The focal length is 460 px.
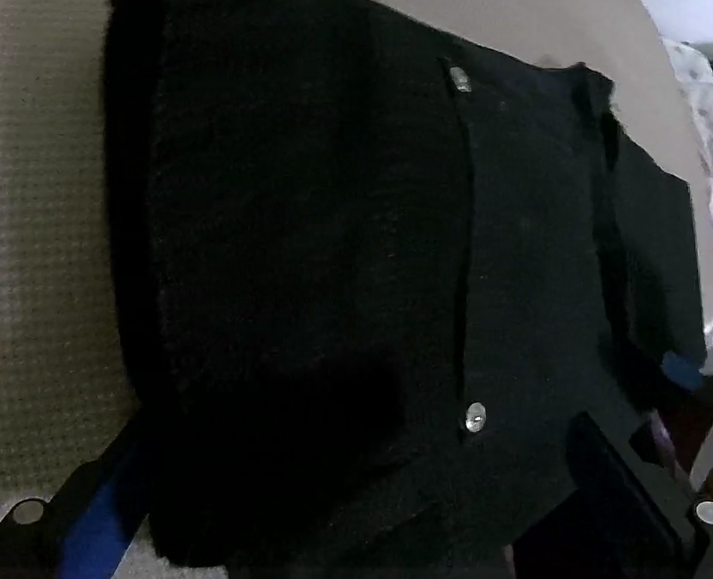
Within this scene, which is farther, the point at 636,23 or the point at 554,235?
the point at 636,23

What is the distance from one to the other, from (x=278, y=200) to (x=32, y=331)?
72 mm

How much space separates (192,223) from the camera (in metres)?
0.088

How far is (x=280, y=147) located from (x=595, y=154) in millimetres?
233

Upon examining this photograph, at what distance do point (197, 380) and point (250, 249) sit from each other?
0.097ft

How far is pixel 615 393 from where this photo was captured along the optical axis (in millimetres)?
237

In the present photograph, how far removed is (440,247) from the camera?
0.453 ft

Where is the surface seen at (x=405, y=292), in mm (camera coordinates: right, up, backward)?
(13, -1, -129)

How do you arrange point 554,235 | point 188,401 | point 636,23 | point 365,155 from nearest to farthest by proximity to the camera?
point 188,401 → point 365,155 → point 554,235 → point 636,23

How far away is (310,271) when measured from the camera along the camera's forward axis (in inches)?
4.28

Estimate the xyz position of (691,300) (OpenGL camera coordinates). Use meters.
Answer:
(0.305, -0.012, -0.348)

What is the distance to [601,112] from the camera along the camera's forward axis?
266mm

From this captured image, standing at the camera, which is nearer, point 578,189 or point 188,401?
point 188,401

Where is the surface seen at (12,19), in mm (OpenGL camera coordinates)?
(-102, 78, -92)

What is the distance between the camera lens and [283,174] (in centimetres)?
10.3

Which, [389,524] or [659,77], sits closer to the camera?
[389,524]

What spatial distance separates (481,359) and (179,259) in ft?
0.341

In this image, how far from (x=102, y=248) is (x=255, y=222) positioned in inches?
1.86

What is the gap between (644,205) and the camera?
0.304 metres

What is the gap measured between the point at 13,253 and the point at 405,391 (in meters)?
0.112

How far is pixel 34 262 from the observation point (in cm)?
9.9

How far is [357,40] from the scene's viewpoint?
0.390 feet

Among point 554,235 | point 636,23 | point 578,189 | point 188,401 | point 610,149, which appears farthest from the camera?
point 636,23
